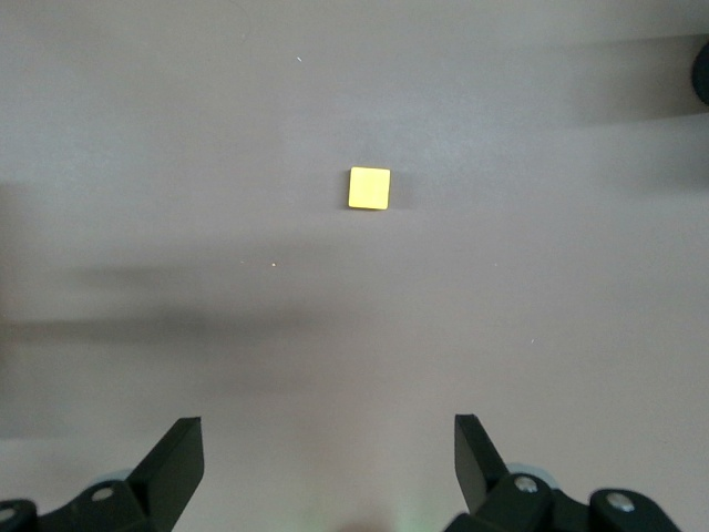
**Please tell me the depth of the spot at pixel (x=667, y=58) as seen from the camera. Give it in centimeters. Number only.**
54.9

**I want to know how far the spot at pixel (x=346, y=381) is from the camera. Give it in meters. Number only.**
0.640

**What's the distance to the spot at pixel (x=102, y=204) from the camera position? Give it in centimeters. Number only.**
59.0

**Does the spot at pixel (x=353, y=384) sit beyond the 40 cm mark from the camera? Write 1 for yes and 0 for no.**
1

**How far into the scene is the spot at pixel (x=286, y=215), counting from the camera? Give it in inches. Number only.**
23.3

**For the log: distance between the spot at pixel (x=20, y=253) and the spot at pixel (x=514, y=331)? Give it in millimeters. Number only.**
717

